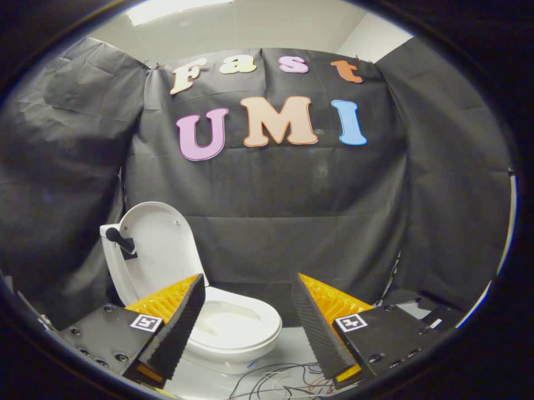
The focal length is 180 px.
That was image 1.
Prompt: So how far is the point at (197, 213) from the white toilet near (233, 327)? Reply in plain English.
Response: ~0.626 m

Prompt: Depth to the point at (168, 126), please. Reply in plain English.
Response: 0.843 m.

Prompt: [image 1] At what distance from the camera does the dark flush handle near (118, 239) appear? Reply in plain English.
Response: Looks like 0.366 m.

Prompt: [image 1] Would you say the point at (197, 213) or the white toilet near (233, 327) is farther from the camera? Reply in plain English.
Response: The point at (197, 213) is the more distant one.

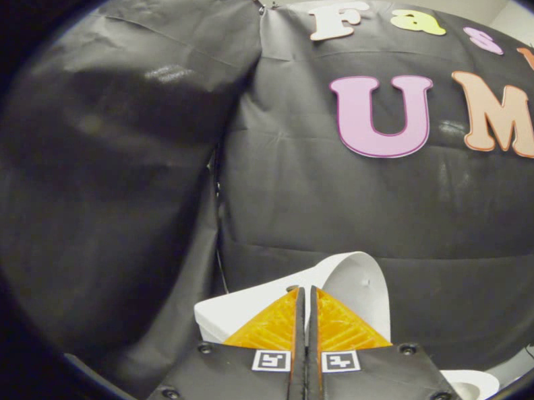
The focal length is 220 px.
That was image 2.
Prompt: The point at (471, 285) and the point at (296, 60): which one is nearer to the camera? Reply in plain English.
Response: It looks like the point at (471, 285) is nearer.

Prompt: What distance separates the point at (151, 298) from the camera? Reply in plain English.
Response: Close to 0.379 m.

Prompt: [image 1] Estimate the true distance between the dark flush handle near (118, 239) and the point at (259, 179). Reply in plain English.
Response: Approximately 0.645 m.

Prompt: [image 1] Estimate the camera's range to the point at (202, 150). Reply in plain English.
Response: I'd estimate 0.844 m.

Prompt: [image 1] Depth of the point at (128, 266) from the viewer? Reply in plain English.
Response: The point at (128, 266) sits about 0.391 m away.

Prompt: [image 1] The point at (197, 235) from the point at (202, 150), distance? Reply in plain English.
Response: About 0.492 m apart.

